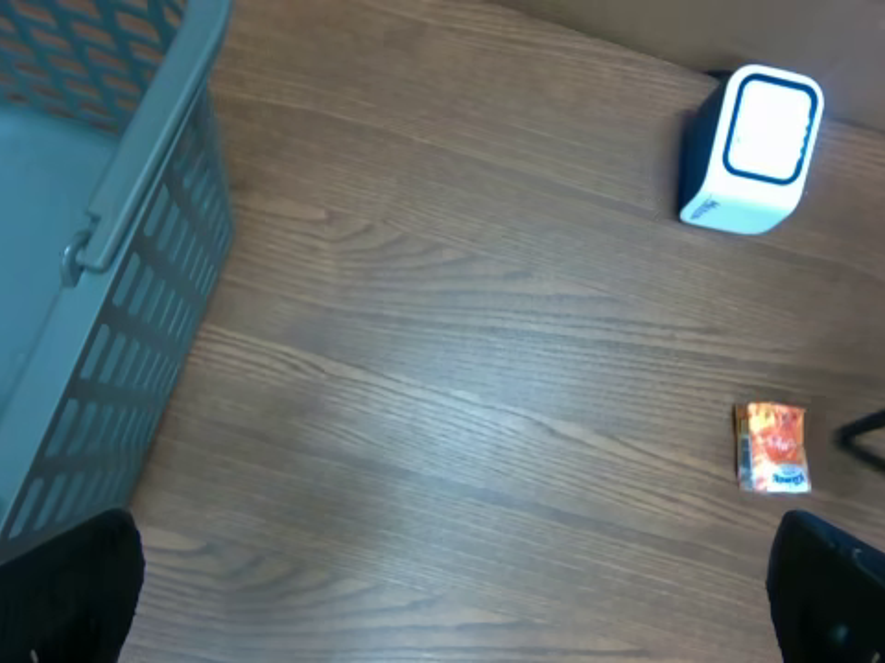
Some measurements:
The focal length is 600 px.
The small orange packet measures 5.4 cm across.
The grey basket sits 47.2 cm from the camera.
The z-distance from the camera to the small orange packet is 51.0 cm.
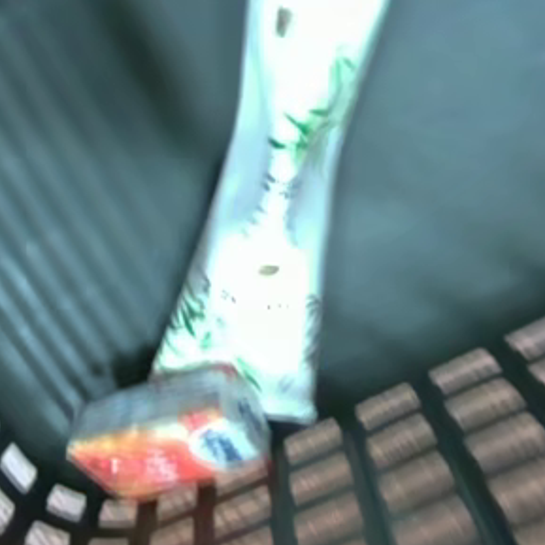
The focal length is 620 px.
The packet near (168, 434) sits 25.0 cm from the camera.
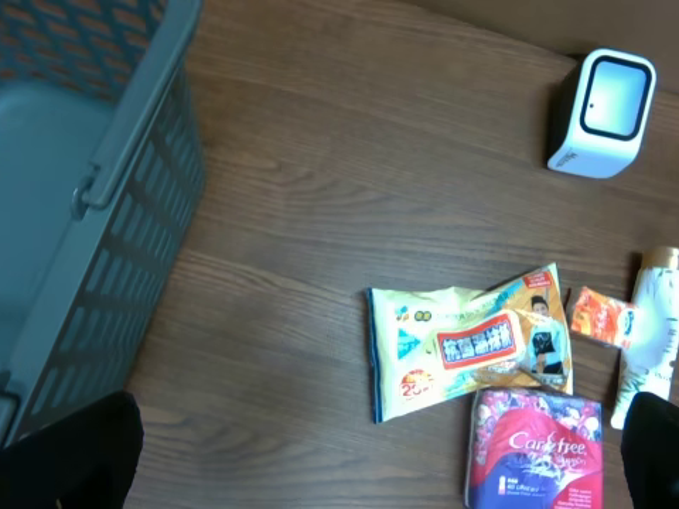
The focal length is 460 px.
The small orange packet sits 51.5 cm from the camera.
